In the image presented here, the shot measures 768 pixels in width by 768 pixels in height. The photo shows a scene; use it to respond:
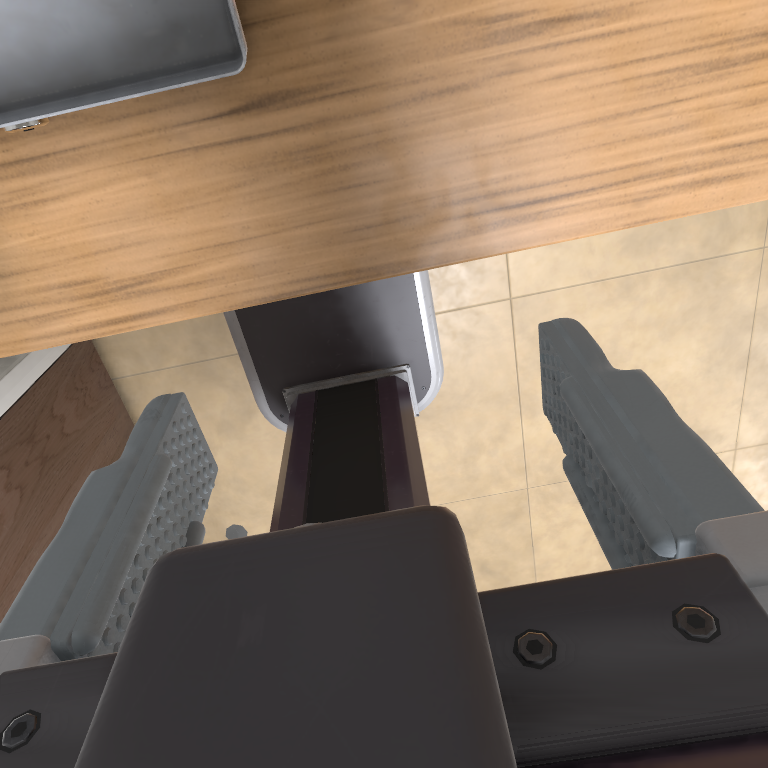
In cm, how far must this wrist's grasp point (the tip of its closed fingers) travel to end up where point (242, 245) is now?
24.8

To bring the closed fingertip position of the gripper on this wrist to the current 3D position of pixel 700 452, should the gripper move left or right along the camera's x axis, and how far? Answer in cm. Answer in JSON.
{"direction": "right", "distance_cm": 5.8}

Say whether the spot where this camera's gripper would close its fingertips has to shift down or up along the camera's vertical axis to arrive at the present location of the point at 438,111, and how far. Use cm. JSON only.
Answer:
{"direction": "up", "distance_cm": 16.5}

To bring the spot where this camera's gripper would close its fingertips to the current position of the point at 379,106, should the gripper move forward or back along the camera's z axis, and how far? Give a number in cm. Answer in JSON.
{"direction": "forward", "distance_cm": 17.6}

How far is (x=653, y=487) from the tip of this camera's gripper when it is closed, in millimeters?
82

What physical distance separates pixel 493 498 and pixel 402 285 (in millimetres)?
845

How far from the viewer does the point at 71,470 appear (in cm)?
118.0

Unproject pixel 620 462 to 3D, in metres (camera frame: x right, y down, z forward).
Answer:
(0.042, 0.014, 0.101)

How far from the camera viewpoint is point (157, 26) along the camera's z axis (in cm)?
30.6

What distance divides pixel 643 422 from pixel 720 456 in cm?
180.2

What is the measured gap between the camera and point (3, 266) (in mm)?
369

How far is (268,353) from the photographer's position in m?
1.132

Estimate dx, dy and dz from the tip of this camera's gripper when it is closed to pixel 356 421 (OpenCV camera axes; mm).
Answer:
(-45, 63, 873)

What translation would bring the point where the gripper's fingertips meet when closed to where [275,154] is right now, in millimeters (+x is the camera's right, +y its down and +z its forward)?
(-61, -143, 186)

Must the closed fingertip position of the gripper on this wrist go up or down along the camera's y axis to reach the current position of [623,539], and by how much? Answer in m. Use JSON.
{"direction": "down", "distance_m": 0.026}

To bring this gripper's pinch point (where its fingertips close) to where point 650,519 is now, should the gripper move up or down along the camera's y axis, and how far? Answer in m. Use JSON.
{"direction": "down", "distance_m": 0.017}

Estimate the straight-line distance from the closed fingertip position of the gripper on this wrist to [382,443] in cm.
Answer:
80.3

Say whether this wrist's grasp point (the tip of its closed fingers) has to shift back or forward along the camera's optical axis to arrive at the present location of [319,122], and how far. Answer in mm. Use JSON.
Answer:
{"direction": "forward", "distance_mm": 179}

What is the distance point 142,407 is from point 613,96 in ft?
4.503

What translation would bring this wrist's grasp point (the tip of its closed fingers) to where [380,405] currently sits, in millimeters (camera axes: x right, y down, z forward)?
(-2, 36, 904)
